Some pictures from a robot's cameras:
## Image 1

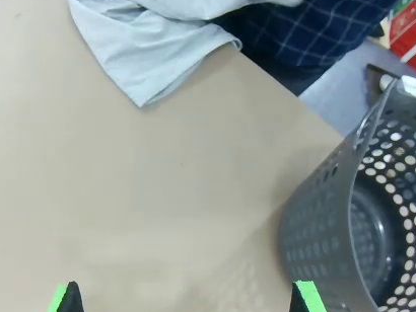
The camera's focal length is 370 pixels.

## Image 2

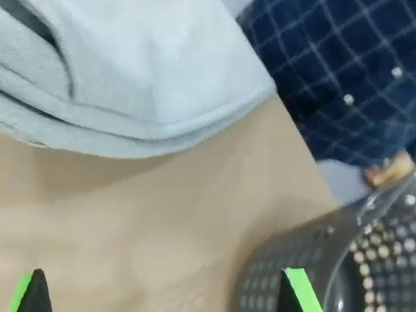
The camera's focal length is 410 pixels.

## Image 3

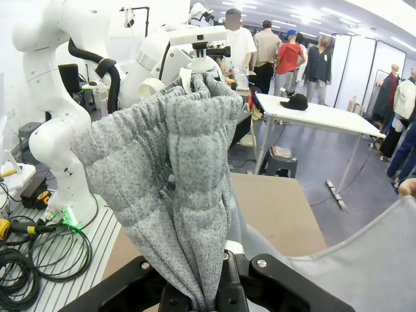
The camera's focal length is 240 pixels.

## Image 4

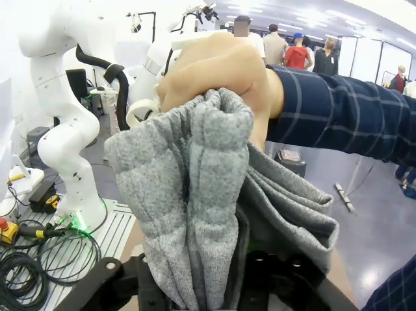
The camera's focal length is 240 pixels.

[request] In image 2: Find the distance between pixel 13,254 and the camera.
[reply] 381 mm
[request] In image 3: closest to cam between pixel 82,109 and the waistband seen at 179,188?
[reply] The waistband seen at 179,188
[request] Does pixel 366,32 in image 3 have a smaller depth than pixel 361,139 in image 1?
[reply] No
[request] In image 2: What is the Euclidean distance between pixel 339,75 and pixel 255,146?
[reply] 151 mm
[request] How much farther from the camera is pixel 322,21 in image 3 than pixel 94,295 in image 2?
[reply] 4176 mm
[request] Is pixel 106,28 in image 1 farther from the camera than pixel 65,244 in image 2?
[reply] Yes
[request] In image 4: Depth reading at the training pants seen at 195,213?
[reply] 83 mm
